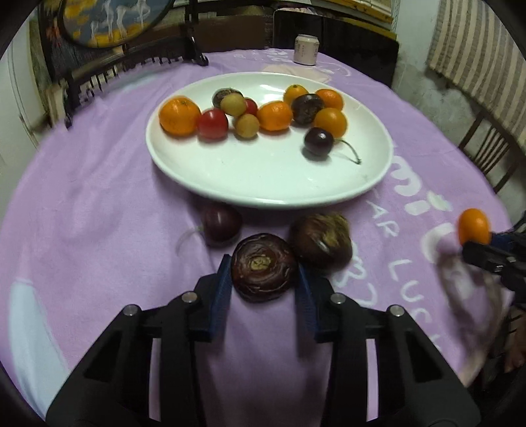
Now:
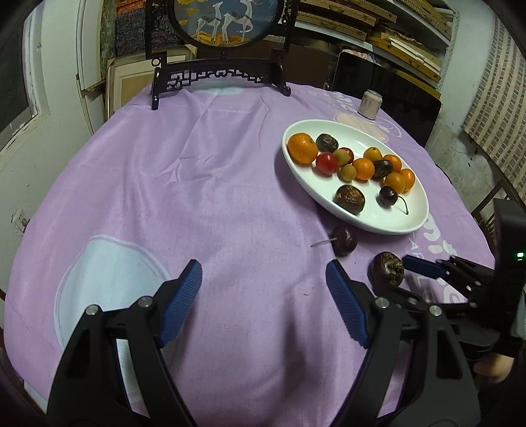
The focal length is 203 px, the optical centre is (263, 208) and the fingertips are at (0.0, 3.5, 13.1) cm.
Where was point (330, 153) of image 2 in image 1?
[216, 109]
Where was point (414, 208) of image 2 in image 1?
[371, 151]
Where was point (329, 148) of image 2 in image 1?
[218, 103]
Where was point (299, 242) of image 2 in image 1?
[161, 249]
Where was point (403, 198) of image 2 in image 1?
[347, 142]
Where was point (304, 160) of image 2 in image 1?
[179, 129]
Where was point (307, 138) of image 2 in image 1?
[179, 101]
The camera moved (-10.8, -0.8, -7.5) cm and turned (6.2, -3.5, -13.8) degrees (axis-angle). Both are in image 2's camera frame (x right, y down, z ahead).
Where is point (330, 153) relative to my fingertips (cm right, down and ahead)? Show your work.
Match in image 1: (216, 109)
Lens distortion: too large to triangulate
Depth by eye: about 25.9 cm
Right of the camera: about 9.1 cm
Down from the camera: about -7.5 cm
From the fingertips = (right, down, depth) - fingertips = (9.1, -7.5, 25.9) - (0.0, 3.5, 13.1) = (9.1, -11.0, 12.8) cm
Between the fingers? no
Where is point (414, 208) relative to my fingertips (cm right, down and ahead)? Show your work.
Match in image 1: (371, 151)
Lens distortion: too large to triangulate
Depth by eye: about 25.1 cm
Right of the camera: about 23.6 cm
Down from the camera: about -0.1 cm
From the fingertips = (right, down, depth) - fingertips = (23.6, -0.1, 25.1) - (0.0, 3.5, 13.1) = (23.6, -3.6, 12.0) cm
Between the fingers? no
